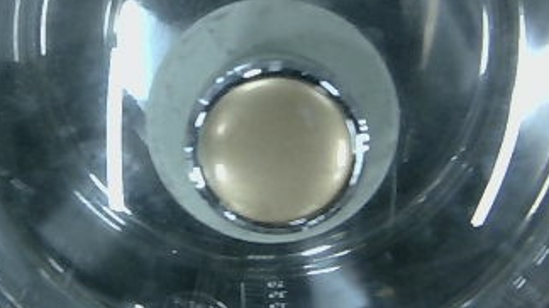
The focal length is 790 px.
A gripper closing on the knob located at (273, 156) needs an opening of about 3.8 centimetres.
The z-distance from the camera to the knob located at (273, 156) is 19.1 centimetres.
